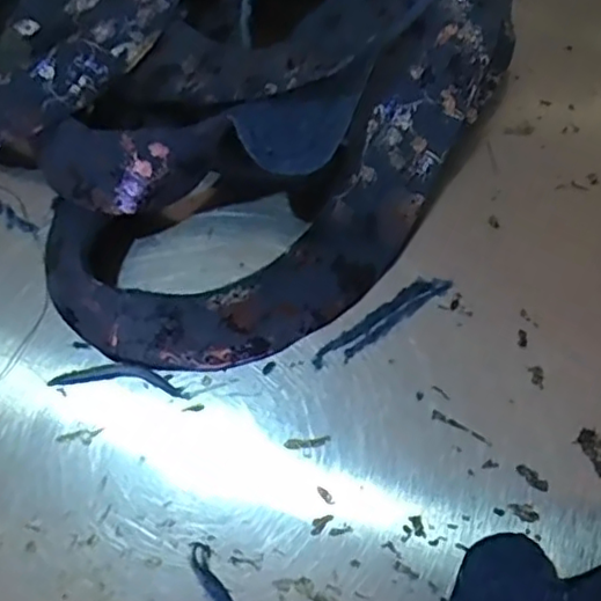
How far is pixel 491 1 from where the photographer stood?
1.057ft

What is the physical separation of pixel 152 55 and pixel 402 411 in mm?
203

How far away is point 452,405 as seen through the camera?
0.932ft

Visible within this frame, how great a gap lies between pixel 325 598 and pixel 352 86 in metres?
0.210

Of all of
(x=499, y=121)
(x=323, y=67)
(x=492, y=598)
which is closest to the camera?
(x=492, y=598)

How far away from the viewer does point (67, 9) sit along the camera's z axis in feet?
1.167

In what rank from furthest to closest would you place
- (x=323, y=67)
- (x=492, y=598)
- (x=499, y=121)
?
(x=499, y=121) > (x=323, y=67) > (x=492, y=598)

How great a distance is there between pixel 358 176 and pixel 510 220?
0.242 ft

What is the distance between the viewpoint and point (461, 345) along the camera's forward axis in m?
0.294

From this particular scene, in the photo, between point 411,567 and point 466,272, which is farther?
point 466,272

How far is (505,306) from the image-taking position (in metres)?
0.296

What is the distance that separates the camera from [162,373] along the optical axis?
30.8 cm

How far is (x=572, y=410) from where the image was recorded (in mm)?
273

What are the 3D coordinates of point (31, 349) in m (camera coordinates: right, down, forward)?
(-0.112, 0.020, 0.323)

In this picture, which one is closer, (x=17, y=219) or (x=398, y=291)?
(x=398, y=291)

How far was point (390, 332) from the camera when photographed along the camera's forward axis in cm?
30.1

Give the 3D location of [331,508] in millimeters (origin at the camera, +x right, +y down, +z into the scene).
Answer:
(14, 81, 275)

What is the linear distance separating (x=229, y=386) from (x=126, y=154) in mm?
108

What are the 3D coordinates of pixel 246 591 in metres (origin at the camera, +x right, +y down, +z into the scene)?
(-0.018, 0.107, 0.270)

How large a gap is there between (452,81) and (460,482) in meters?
0.179

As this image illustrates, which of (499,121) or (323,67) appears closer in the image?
(323,67)

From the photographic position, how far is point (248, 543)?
27.7 centimetres

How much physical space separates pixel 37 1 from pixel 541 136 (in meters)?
0.256
